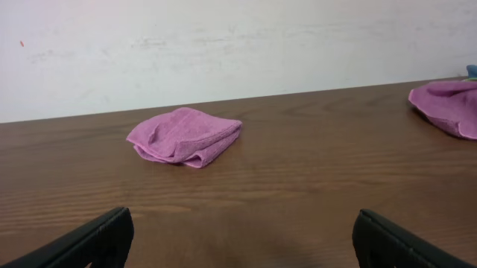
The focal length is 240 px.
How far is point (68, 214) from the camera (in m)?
0.33
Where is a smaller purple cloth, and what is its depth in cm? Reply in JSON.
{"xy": [199, 141], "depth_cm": 39.7}
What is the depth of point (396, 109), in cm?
52.8
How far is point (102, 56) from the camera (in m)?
0.58
